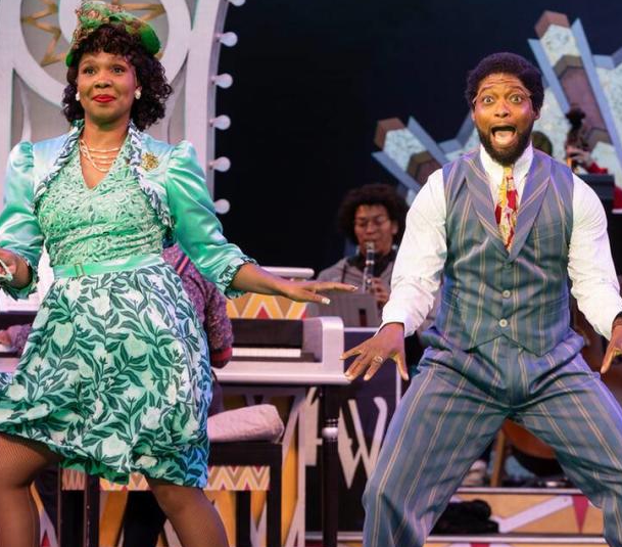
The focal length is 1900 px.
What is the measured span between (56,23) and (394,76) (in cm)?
398

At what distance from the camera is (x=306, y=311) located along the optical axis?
799cm

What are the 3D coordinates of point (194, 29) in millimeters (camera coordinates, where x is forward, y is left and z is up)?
(7866, 479, 1005)

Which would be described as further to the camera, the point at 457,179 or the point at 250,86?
the point at 250,86

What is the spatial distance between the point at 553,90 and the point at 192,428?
21.1ft

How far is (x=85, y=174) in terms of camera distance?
559 cm

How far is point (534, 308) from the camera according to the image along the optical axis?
5380 mm

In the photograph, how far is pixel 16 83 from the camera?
787cm

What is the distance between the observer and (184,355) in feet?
17.9

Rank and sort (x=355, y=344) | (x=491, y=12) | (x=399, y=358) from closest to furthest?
(x=399, y=358)
(x=355, y=344)
(x=491, y=12)

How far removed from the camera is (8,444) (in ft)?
17.7

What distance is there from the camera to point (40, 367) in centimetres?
543

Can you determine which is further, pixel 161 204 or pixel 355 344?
pixel 355 344

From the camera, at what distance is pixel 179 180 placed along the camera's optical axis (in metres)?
5.57

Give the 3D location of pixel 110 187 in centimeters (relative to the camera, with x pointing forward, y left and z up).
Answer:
(552, 58, 25)

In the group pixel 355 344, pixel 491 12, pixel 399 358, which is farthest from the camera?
pixel 491 12

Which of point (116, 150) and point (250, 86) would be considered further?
point (250, 86)

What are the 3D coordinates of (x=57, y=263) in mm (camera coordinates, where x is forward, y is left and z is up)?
(5586, 743, 30)

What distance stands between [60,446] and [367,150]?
6404 mm

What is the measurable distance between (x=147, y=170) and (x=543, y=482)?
4.47 metres

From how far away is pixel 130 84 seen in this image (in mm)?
5615

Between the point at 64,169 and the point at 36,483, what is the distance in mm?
2082

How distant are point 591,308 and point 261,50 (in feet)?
21.1
